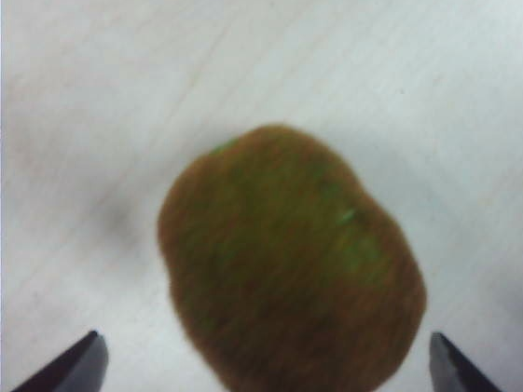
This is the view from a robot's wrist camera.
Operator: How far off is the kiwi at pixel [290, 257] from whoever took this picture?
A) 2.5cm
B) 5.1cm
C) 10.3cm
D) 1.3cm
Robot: C
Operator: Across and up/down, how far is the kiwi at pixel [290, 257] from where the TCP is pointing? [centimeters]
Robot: Right 0.5cm; up 1.0cm
